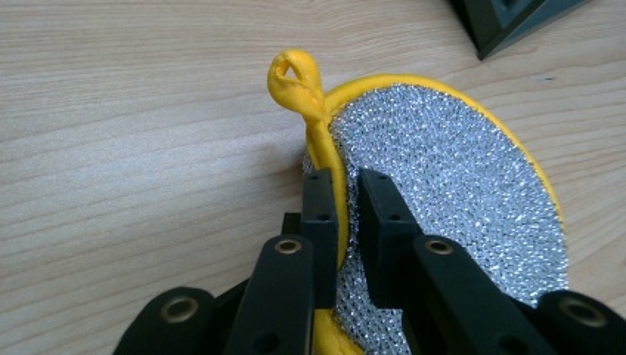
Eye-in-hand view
### how far is pixel (138, 55) from pixel (448, 105) in real life
12.9 centimeters

### Say whether pixel (102, 182) sits closer to the lens than pixel (368, 209) does.
no

### From where the camera sits, does pixel (328, 166) lie nearer than pixel (448, 105)?
yes

### Looking at this photo, what's the depth of pixel (344, 21)?
16.6 centimeters

